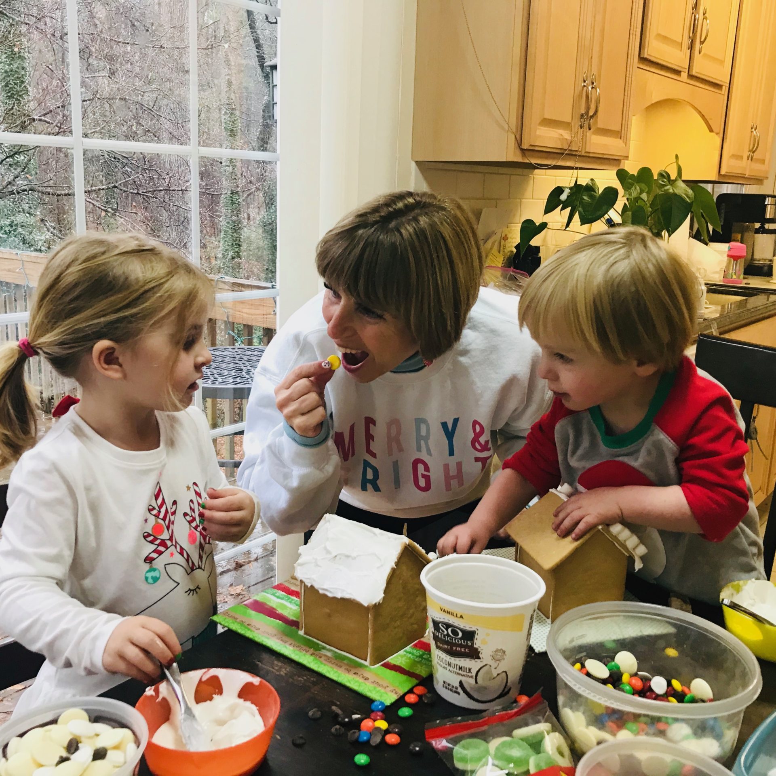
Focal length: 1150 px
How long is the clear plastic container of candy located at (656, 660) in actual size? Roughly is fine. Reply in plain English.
Around 19 centimeters long.

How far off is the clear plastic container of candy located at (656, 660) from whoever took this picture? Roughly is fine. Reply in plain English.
It's about 108 centimeters away.

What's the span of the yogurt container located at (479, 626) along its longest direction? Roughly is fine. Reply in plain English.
I'd say 14 centimeters.

